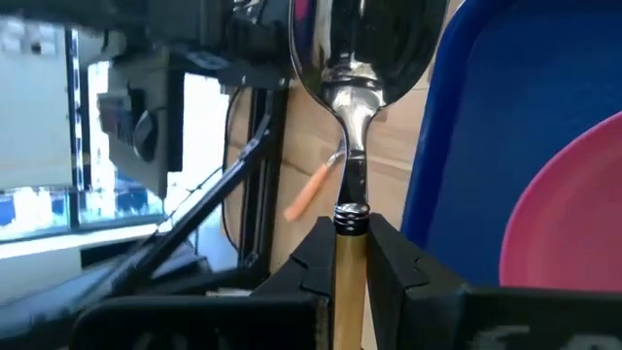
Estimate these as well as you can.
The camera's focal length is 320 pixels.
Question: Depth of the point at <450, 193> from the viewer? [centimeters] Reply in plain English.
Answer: The estimated depth of the point at <450, 193> from the camera is 29.4 centimeters.

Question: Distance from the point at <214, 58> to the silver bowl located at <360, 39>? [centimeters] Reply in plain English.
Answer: The straight-line distance between the silver bowl located at <360, 39> and the point at <214, 58> is 33.8 centimeters.

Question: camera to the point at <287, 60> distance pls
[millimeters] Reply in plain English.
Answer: Relative to the camera, the point at <287, 60> sits at a depth of 444 millimeters.

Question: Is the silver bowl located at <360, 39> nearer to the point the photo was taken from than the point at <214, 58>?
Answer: yes

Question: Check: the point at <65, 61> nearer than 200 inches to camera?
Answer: yes

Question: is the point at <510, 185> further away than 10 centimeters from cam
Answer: yes

